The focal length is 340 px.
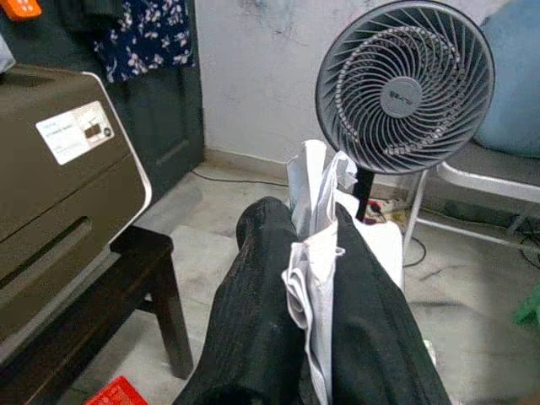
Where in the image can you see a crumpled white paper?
(314,254)

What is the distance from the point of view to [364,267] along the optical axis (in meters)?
0.064

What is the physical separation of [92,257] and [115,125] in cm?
17.7

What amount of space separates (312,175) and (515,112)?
1.151 metres

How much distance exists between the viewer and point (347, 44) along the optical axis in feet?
1.657

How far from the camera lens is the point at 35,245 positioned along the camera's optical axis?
357 millimetres

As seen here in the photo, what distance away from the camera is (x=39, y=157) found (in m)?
0.365

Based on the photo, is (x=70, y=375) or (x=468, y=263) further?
(x=468, y=263)

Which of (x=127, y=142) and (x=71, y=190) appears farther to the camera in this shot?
(x=127, y=142)

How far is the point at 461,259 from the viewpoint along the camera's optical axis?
1172 millimetres

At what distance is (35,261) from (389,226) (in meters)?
0.385

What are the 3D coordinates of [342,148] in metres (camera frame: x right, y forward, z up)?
(0.120, 0.569, 0.087)

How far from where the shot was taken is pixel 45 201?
1.207 feet

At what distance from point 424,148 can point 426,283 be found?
68.2 centimetres

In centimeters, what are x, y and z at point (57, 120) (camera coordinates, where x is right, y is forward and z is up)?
(-23.8, 38.8, 9.1)

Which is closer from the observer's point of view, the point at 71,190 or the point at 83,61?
the point at 71,190

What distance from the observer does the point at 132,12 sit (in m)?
0.968

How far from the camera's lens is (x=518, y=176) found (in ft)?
2.911
